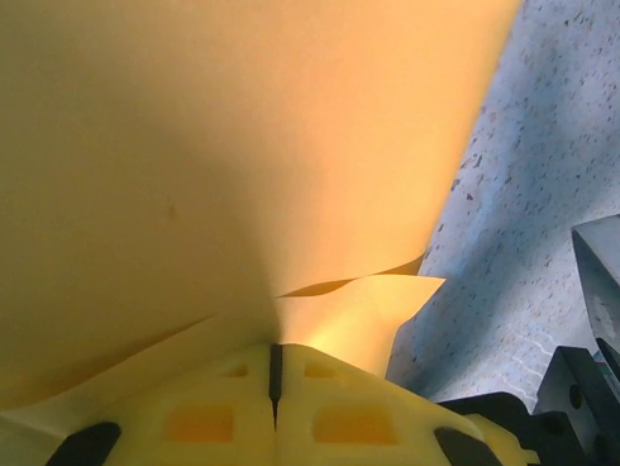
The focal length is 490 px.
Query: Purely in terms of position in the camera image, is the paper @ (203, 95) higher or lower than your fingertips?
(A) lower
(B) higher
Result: (B)
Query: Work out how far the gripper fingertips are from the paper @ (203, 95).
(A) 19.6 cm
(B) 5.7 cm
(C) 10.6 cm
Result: (B)
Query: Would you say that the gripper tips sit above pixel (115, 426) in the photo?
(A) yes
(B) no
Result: (A)
